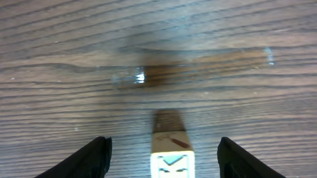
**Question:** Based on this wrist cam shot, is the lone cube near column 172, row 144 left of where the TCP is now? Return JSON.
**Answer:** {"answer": false}

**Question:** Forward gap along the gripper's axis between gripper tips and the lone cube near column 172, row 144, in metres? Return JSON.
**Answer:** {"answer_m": 0.02}

